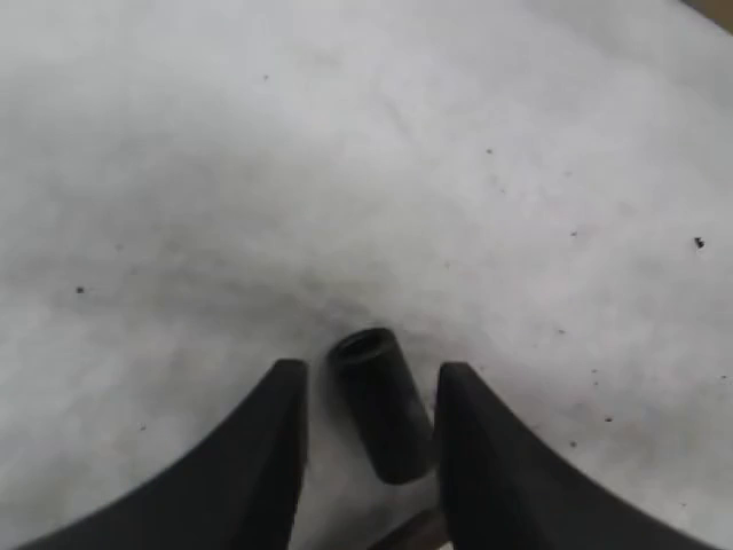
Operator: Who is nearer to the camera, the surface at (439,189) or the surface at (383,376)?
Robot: The surface at (383,376)
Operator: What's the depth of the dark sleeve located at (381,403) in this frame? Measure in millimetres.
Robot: About 133 mm
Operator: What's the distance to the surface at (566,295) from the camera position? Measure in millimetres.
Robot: About 180 mm
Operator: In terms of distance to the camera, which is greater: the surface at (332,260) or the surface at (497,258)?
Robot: The surface at (497,258)
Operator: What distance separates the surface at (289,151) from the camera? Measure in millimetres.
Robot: About 139 mm
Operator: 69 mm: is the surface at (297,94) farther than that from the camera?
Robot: Yes
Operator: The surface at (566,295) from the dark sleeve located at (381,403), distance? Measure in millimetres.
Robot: About 79 mm
